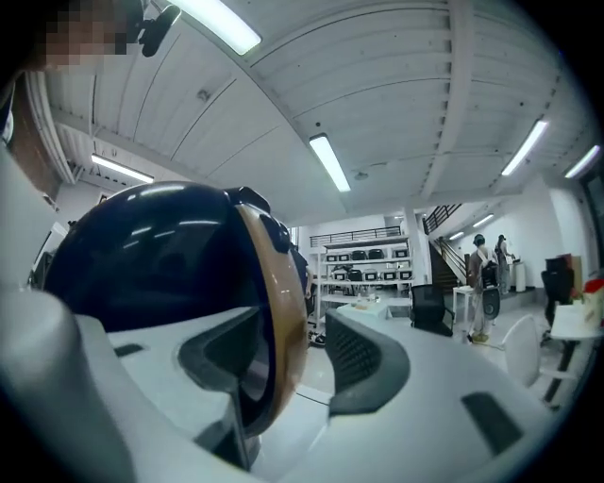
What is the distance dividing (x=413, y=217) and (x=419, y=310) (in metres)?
2.053

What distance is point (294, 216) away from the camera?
406.9 centimetres

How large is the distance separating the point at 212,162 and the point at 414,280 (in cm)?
410.1

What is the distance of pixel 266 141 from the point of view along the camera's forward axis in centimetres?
166.0

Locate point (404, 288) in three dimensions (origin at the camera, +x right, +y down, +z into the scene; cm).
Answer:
(460.6, 203.4, 494.0)

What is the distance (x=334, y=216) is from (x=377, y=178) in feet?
4.960

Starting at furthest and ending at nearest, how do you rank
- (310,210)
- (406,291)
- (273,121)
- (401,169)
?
(406,291), (310,210), (401,169), (273,121)

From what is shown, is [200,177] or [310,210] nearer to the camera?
[200,177]

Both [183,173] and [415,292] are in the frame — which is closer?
[415,292]

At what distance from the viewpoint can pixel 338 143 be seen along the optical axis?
1.683m

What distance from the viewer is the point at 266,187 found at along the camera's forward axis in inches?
106.61

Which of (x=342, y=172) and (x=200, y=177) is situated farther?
(x=200, y=177)

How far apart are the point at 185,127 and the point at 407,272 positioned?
414.8 cm

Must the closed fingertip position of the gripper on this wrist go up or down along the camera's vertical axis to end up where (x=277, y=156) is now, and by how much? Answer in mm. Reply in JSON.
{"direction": "up", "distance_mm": 1292}

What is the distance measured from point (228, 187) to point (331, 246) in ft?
8.583

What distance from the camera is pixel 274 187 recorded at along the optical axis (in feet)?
8.918

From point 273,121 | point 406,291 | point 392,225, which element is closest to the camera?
point 273,121

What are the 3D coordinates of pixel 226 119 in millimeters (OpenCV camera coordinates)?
(-793, -1421, 1291)

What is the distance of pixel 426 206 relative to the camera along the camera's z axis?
2.444 metres

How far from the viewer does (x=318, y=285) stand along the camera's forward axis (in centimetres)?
292.1

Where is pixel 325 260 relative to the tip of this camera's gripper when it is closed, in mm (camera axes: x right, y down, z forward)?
(705, 429, 3072)

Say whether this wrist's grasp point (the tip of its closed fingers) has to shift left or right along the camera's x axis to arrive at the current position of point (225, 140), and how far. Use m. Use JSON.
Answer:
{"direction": "left", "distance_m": 0.927}

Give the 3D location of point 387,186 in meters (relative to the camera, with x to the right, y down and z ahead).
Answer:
(1.861, -1.070, 2.462)

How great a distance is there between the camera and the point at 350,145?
169.3 centimetres

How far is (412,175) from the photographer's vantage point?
6.721 ft

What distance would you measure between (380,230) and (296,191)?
6550 millimetres

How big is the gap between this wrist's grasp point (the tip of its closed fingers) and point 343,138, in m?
2.125
